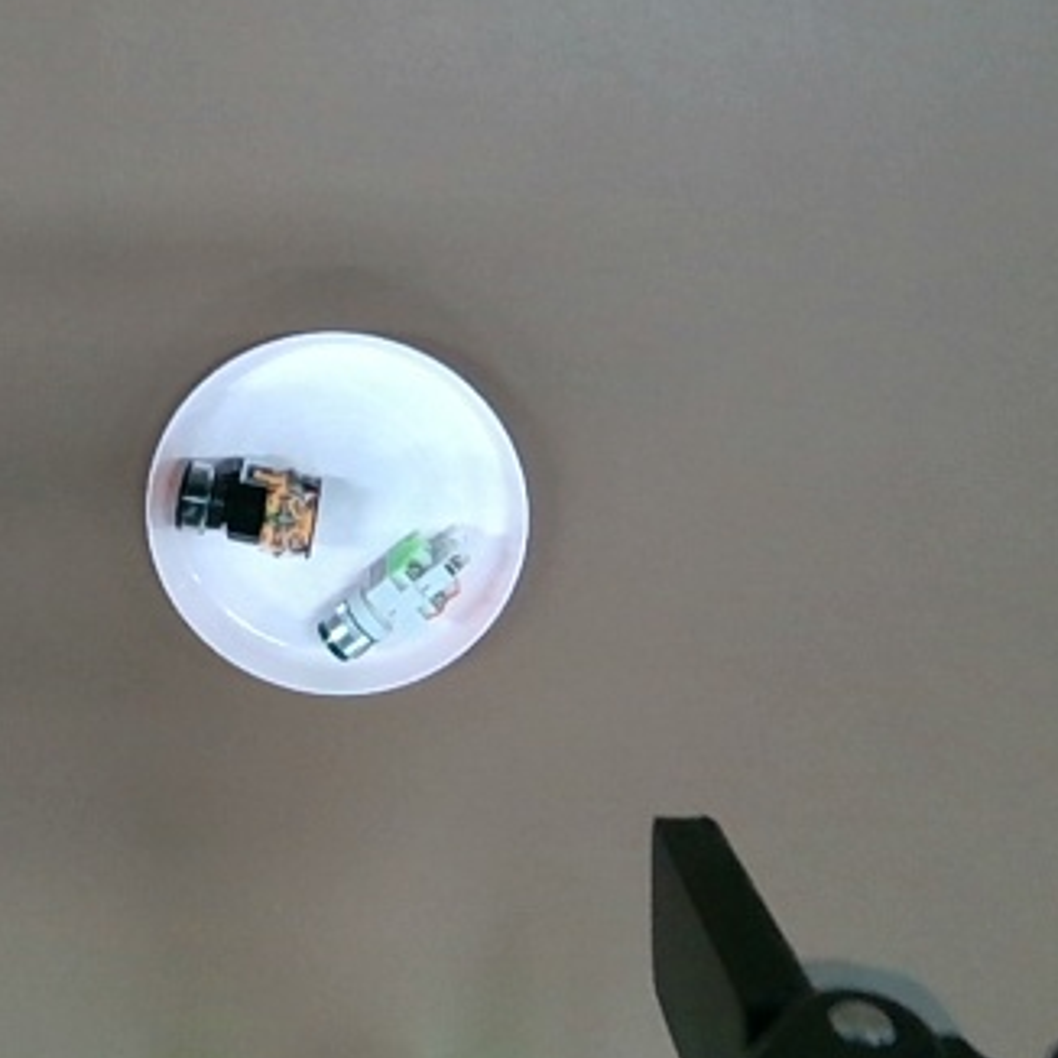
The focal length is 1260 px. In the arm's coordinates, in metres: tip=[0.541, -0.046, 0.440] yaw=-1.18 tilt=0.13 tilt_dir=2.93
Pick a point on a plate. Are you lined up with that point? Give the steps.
Plate: pixel (404, 446)
Where the gripper would land: (401, 306)
Gap right in the picture ≈ 0.000 m
Gap up in the picture ≈ -0.067 m
Picture right, in the arm's axes = (cos(yaw), sin(yaw)) = (cos(-1.18), sin(-1.18)) = (0.381, -0.925)
Picture up, in the arm's axes = (-sin(yaw), cos(yaw)) = (0.925, 0.381)
Move = gap right * picture right + gap up * picture up = 0.000 * (0.381, -0.925) + (-0.067) * (0.925, 0.381) = (-0.062, -0.026) m
New position = tip + move = (0.541, -0.046) + (-0.062, -0.026) = (0.479, -0.072) m
Length of the move = sqrt((-0.062)^2 + (-0.026)^2) = 0.067 m
Lined up (within 0.02 m)? 0.067 >= 0.02, so no
